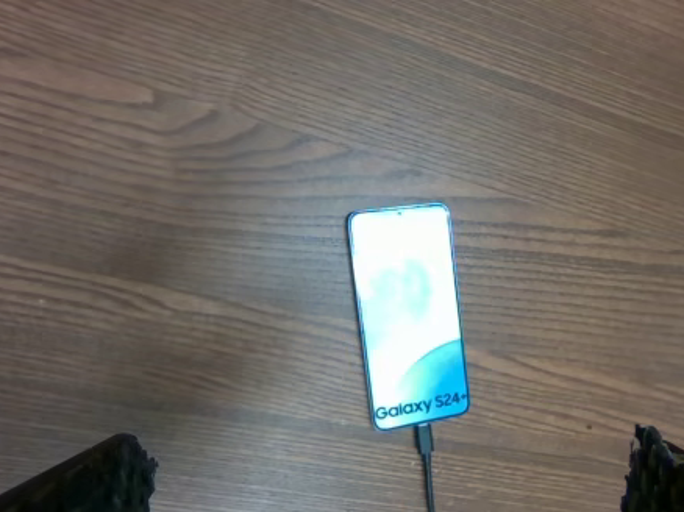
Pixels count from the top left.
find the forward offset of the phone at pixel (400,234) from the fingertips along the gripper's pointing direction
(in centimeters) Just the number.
26.7

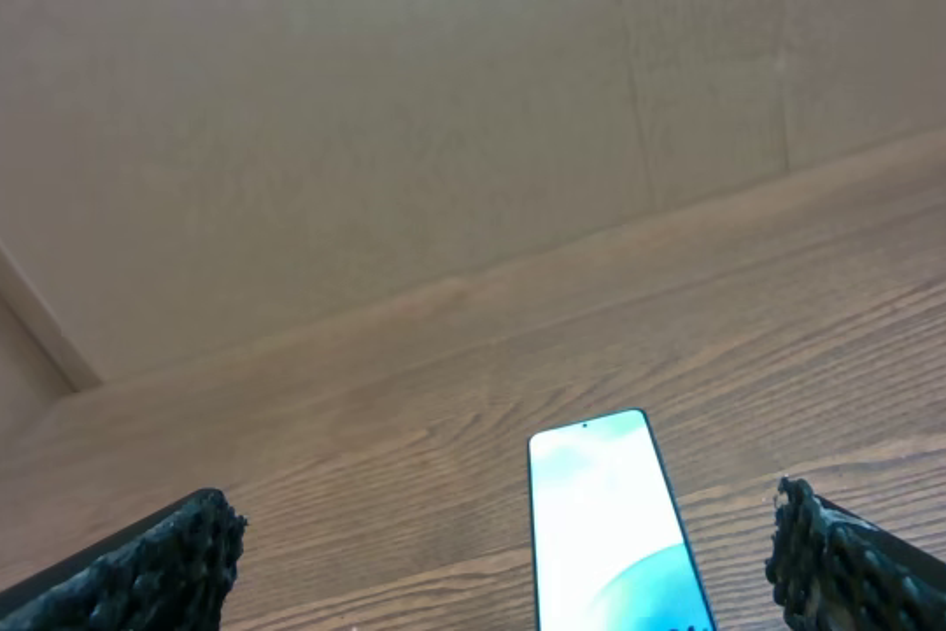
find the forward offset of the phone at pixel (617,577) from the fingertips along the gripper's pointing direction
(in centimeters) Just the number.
11.5

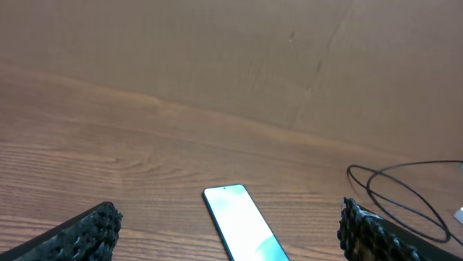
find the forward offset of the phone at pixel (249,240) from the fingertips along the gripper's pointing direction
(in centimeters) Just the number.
14.3

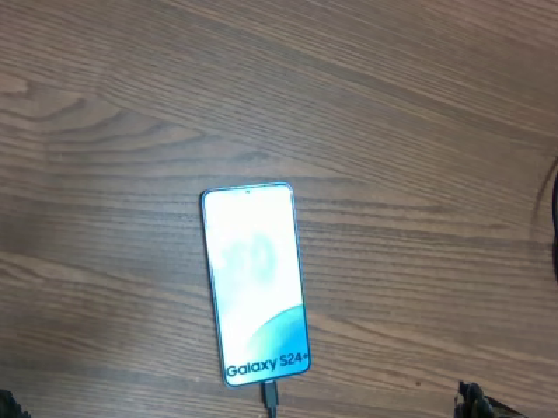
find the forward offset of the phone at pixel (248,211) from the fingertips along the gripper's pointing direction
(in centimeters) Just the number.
26.7

